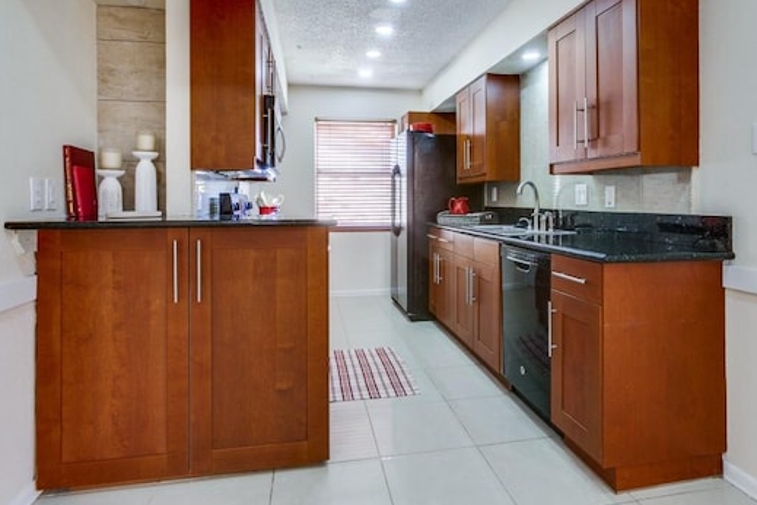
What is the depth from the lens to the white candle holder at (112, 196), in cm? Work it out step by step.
Opposite edges: (109, 169), (109, 218)
Actual size parallel to the image plane ≈ 23.6 cm
Apparent size = 218 − 169 = 49 px
Focal length ≈ 470 px
Distance from the camera = focal length × actual size ÷ apparent size = 470 × 23.6 ÷ 49 = 226.4 cm
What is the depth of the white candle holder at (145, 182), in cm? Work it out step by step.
Opposite edges: (145, 151), (145, 214)
Actual size parallel to the image plane ≈ 31.4 cm
Apparent size = 214 − 151 = 63 px
Distance from the camera = focal length × actual size ÷ apparent size = 470 × 31.4 ÷ 63 = 234.3 cm
